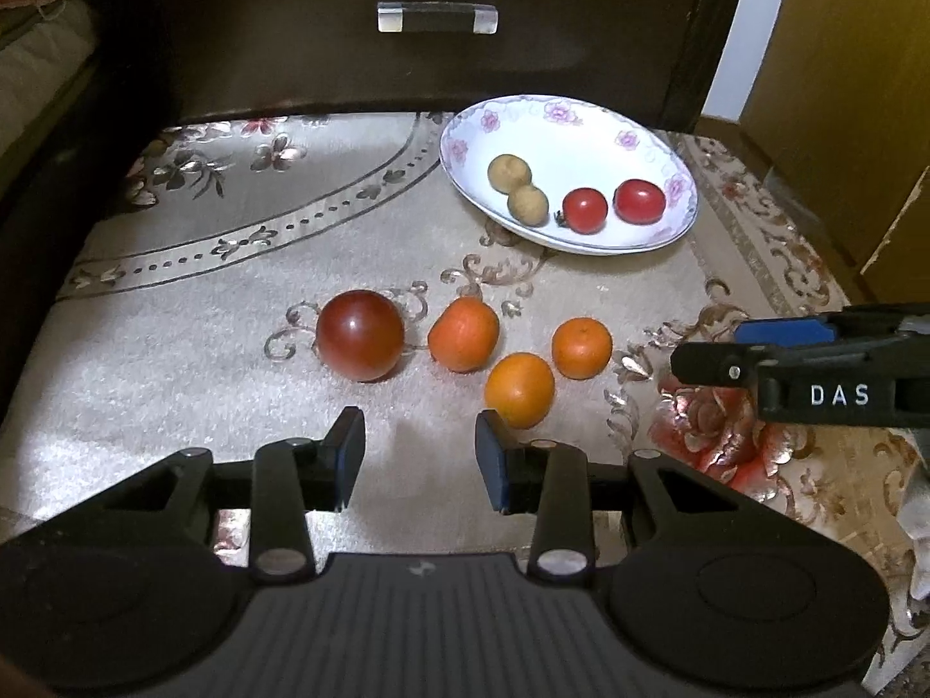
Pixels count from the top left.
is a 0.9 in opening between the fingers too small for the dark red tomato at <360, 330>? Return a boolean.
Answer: True
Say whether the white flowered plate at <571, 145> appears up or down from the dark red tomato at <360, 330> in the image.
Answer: Up.
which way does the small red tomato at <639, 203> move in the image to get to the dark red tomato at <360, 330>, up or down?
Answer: Down.
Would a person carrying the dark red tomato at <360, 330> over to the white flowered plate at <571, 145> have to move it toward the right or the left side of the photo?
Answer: Right.
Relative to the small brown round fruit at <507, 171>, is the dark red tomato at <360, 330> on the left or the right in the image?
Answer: Left.
